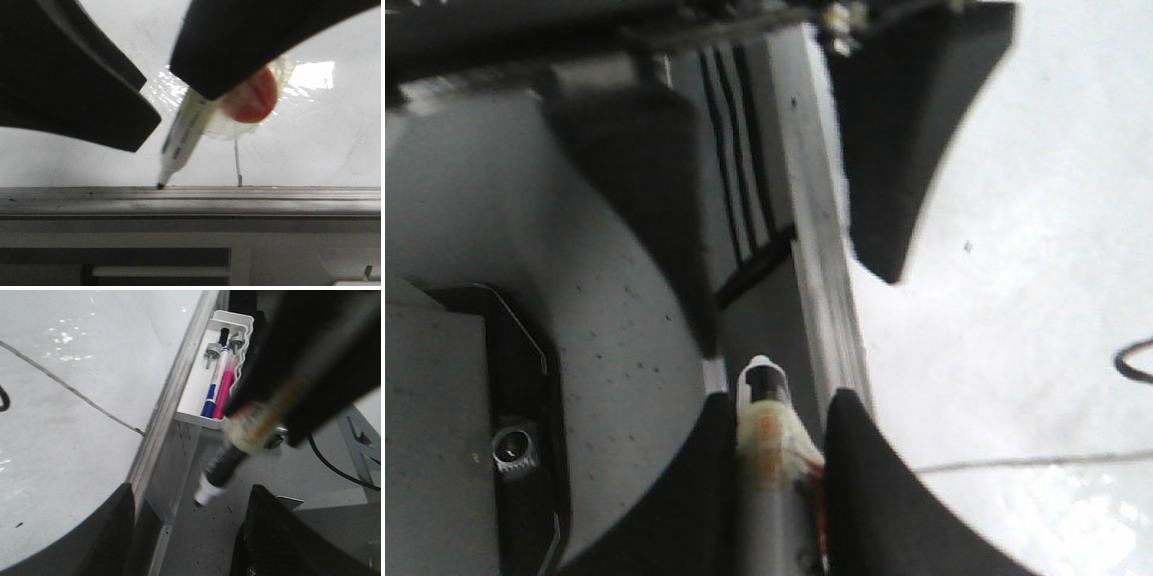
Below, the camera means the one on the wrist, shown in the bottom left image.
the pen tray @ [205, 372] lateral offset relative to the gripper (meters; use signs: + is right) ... 0.03
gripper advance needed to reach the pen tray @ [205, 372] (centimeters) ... 37
